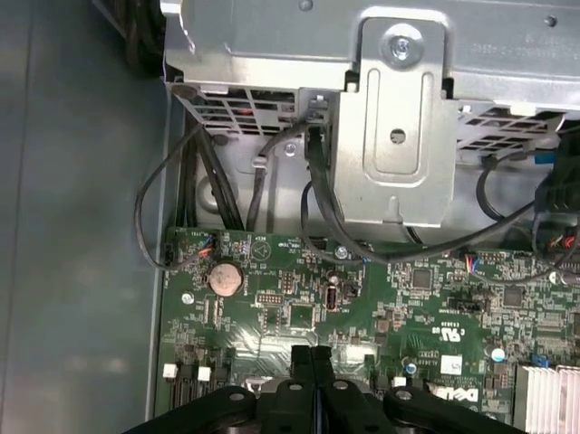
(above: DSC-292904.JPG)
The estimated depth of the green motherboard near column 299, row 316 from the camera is 0.226 m.
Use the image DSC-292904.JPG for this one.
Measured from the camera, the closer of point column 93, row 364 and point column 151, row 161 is point column 93, row 364.
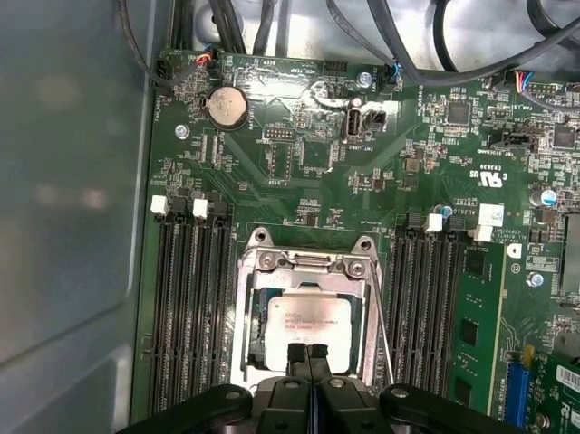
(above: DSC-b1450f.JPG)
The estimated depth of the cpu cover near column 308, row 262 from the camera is 0.186 m.
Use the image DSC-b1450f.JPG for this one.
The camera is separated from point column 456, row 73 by 0.185 m.
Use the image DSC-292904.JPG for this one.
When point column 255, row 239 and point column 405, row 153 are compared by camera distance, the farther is point column 255, row 239.
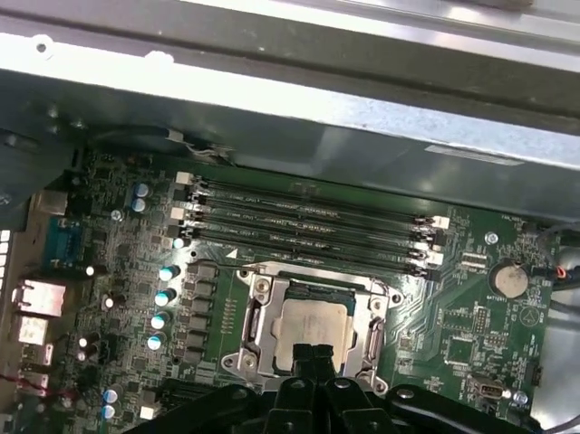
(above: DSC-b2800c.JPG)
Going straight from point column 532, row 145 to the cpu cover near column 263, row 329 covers 0.173 m.
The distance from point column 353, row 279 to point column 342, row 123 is 0.160 m.
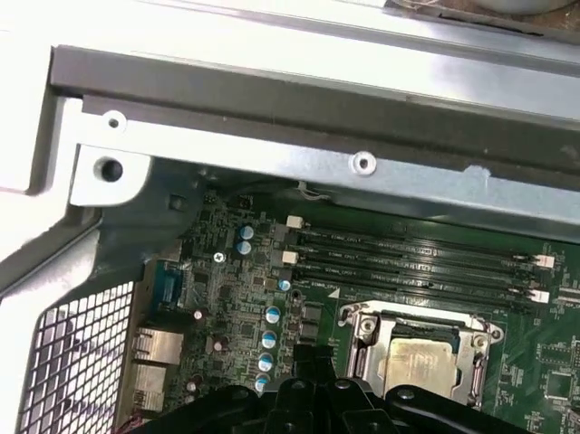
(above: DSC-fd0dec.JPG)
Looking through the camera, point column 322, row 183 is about 0.072 m away.
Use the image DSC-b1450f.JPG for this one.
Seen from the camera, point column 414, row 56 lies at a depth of 0.204 m.
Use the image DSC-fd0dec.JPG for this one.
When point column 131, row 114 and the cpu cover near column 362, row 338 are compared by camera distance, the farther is the cpu cover near column 362, row 338.
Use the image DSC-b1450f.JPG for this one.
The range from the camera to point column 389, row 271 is 0.191 m.
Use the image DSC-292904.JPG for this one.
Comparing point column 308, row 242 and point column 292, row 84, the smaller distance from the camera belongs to point column 292, row 84.
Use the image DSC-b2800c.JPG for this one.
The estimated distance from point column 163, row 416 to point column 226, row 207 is 0.136 m.
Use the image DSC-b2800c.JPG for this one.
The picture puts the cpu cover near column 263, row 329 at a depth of 0.211 m.
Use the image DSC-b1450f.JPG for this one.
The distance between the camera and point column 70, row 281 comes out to 0.135 m.
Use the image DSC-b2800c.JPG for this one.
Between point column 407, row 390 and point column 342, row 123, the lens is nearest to point column 342, row 123.
